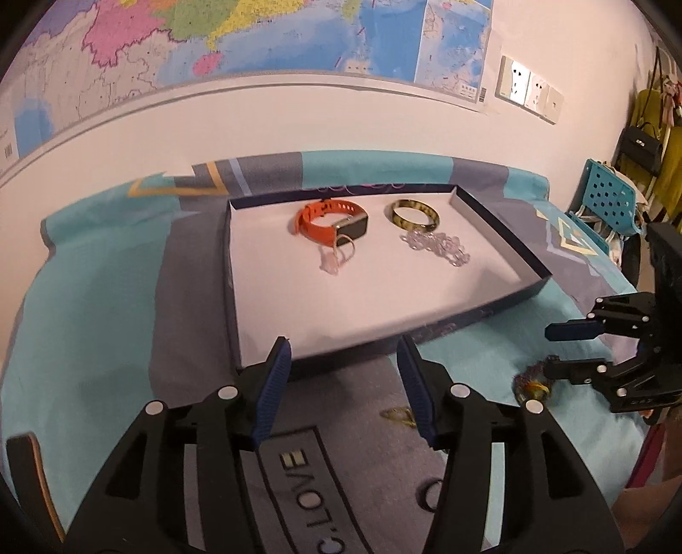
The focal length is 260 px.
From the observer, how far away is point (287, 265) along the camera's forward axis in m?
0.224

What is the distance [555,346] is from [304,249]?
26.4 centimetres

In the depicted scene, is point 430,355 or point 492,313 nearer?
point 430,355

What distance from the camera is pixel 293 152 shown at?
314 mm

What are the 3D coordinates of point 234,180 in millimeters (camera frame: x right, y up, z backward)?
(-138, 120, -298)

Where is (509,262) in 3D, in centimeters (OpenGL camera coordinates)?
(19.7, 1.5, -26.5)

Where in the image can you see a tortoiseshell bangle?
[416,213]

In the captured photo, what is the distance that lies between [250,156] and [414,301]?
10.40 inches

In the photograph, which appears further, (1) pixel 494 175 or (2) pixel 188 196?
(1) pixel 494 175

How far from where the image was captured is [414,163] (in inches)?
14.54

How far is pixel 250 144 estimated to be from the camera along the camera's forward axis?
294 millimetres

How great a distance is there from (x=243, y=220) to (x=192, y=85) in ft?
0.619

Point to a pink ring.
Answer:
(341, 257)

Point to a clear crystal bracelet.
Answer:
(439, 247)

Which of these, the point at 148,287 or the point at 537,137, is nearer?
the point at 148,287

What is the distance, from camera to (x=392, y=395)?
15.4 centimetres

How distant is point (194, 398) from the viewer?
133mm

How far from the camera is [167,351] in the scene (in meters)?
0.151

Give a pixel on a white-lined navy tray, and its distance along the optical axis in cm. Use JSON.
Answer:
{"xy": [230, 273], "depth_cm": 18.2}

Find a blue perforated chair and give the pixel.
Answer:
(610,200)

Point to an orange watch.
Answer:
[330,222]

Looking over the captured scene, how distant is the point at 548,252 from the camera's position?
0.296 metres

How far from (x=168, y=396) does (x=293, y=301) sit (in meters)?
0.117
